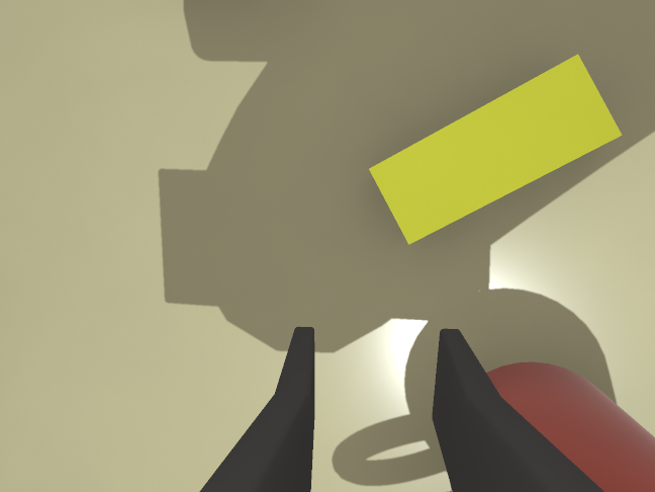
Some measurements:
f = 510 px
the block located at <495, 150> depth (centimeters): 17.2
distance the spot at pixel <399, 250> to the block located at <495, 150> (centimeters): 5.1
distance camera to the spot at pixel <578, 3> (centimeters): 18.3
